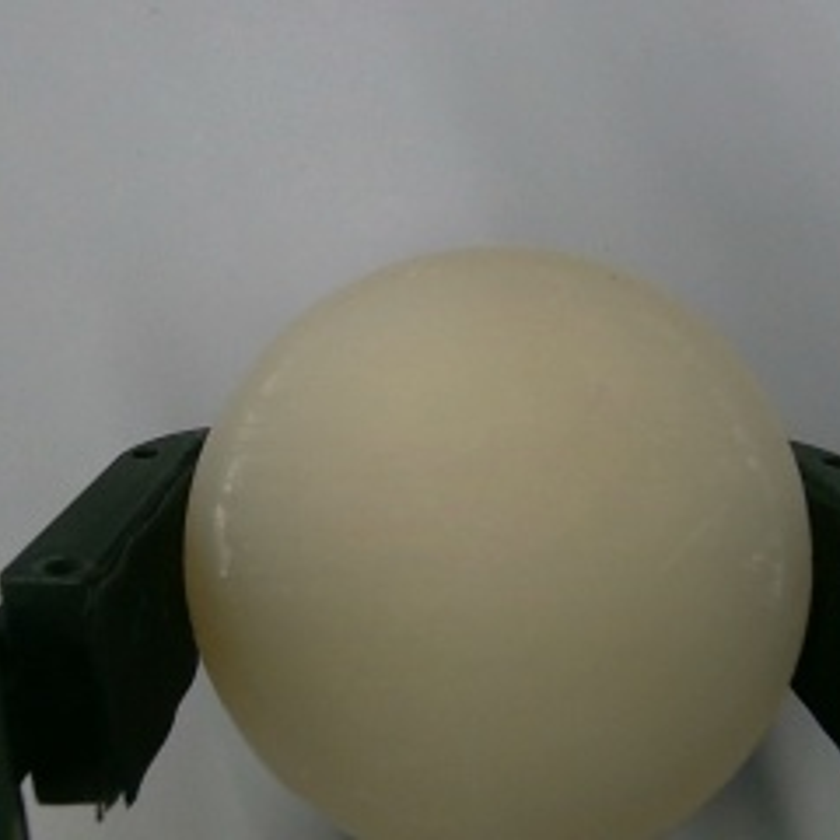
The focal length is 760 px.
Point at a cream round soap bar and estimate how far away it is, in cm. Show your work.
Position in the image: (498, 530)
Opposite edges: (187, 544), (806, 544)
Size in pixels = 806 − 187 = 619 px
Actual size ≈ 6.3 cm
Distance from the camera = focal length × actual size ÷ size in pixels = 760 × 6.3 ÷ 619 = 7.7 cm
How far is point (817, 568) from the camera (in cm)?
8.1
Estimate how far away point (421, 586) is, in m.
0.074
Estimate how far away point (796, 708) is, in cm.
10.1
